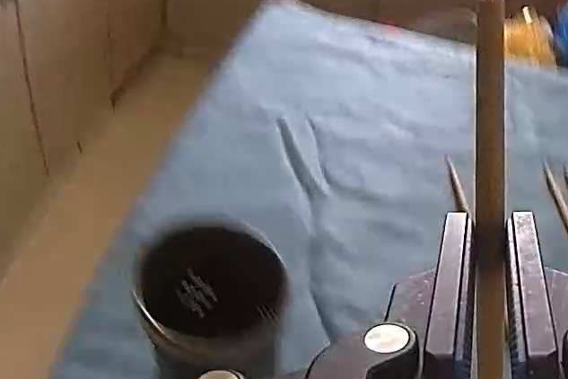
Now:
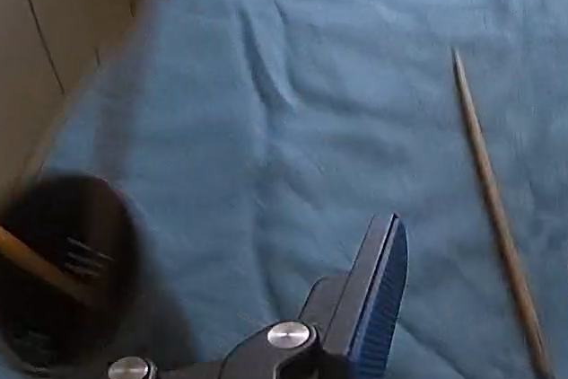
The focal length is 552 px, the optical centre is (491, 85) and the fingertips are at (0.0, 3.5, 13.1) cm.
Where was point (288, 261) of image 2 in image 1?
[339, 306]
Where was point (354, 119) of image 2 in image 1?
[377, 208]
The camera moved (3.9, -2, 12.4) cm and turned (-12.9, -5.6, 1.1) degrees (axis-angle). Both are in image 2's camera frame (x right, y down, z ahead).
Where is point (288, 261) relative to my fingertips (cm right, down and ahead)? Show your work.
Match in image 1: (339, 306)
Lens distortion: large, but it mostly cancels out here
Without the rotation = (339, 306) rotated by (12.9, 5.6, -1.1) degrees = (406, 171)
Disparity in x = 406 - 288 = 118 px
Pixels from centre = 406 - 491 = -85 px
Depth = (focal length × move right - pixels from centre × move ahead) / disparity = (552 × 3.9 - (-85) × 12.4) / 118 = (2152.8 - (-1054)) / 118 = 3206.8 / 118 = 27.2 cm
Right of the camera ≈ -10.9 cm
Down from the camera ≈ 9.5 cm
From the fingertips = (right, down, depth) - fingertips = (-10.9, 9.5, 27.2) - (0.0, 3.5, 13.1) = (-10.9, 6.0, 14.1) cm
If I closed now, would that point be between the fingertips? no
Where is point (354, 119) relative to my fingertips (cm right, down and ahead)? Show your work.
Match in image 1: (377, 208)
Lens distortion: small
Without the rotation = (377, 208) rotated by (12.9, 5.6, -1.1) degrees = (436, 82)
Disparity in x = 436 - 354 = 82 px
Pixels from centre = 436 - 491 = -55 px
Depth = (focal length × move right - pixels from centre × move ahead) / disparity = (552 × 3.9 - (-55) × 12.4) / 82 = (2152.8 - (-682)) / 82 = 2834.8 / 82 = 34.6 cm
Right of the camera ≈ -8.7 cm
Down from the camera ≈ 2.2 cm
From the fingertips = (right, down, depth) - fingertips = (-8.7, 2.2, 34.6) - (0.0, 3.5, 13.1) = (-8.7, -1.3, 21.5) cm
If I closed now, would that point be between the fingertips? no
